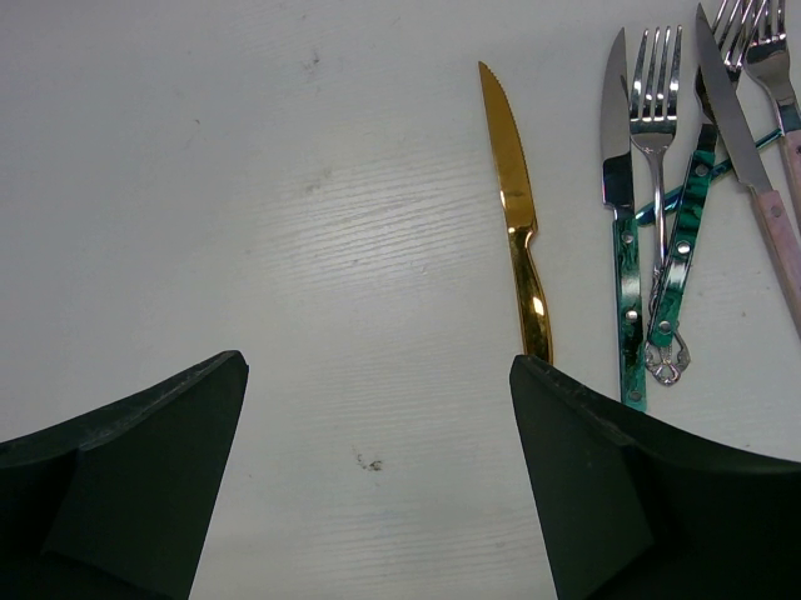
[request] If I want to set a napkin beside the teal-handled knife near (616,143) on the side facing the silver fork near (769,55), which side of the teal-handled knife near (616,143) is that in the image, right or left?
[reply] Right
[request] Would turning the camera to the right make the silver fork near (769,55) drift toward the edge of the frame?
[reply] No
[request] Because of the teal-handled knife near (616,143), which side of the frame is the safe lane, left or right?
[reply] Left
